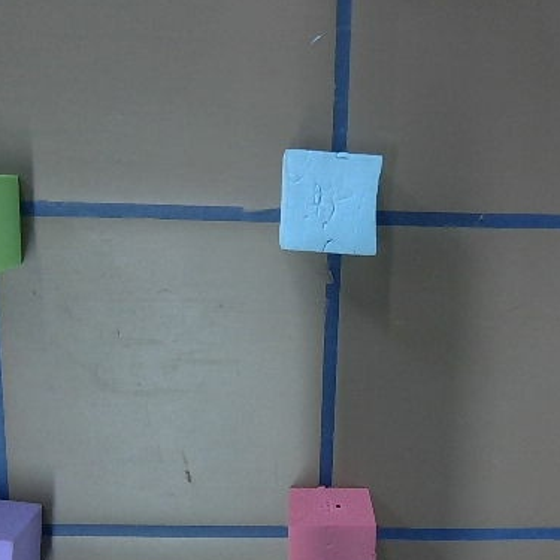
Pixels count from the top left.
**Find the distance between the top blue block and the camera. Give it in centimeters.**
The top blue block has a depth from the camera of 41.7 cm.

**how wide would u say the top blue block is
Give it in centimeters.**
From the image, the width of the top blue block is estimated at 5.7 cm.

